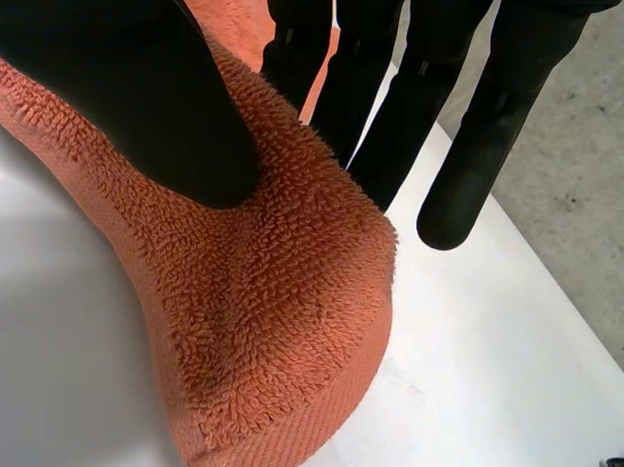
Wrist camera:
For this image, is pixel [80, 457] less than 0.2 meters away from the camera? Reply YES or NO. YES
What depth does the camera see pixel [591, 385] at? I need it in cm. 41.6 centimeters
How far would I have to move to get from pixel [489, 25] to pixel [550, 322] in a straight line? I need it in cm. 42.5 centimeters
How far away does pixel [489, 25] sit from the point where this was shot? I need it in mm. 630 millimeters
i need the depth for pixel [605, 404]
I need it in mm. 411 millimeters
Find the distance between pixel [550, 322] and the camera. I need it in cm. 44.3 centimeters
